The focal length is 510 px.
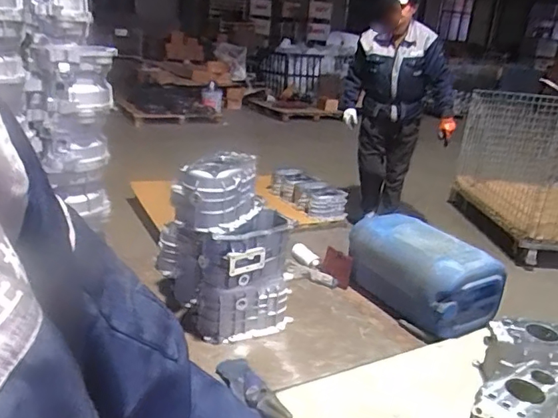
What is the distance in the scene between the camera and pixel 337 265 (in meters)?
1.900

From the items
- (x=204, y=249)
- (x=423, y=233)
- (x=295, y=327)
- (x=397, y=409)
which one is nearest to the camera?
(x=397, y=409)

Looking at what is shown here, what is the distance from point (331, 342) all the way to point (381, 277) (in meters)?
0.322

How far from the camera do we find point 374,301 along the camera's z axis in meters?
1.726

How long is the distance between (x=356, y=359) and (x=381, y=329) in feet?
0.685

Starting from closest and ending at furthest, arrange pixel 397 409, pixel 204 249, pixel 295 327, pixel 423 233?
pixel 397 409 < pixel 204 249 < pixel 295 327 < pixel 423 233

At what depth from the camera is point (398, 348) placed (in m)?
1.517

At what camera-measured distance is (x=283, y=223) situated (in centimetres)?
148.5

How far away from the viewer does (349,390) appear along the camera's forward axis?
51.79 inches

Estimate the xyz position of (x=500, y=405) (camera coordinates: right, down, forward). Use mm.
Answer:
(459, 407, 1053)

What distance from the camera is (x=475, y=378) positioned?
1.386 m

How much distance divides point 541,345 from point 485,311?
1.073ft

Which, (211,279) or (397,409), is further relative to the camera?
(211,279)

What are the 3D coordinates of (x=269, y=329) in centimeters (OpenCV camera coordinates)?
(-2.9, 35.8, 151.4)

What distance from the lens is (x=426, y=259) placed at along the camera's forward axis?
1584 millimetres

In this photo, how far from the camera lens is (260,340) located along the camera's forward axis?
4.821ft

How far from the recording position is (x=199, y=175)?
1.352 meters

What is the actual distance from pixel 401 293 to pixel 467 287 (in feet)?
0.677

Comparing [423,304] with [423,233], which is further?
[423,233]

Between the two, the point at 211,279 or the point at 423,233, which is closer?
the point at 211,279

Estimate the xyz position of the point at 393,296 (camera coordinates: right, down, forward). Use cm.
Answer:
(37.4, 28.5, 165.2)

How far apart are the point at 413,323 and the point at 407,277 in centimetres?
14.5

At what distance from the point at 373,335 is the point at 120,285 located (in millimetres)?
1314
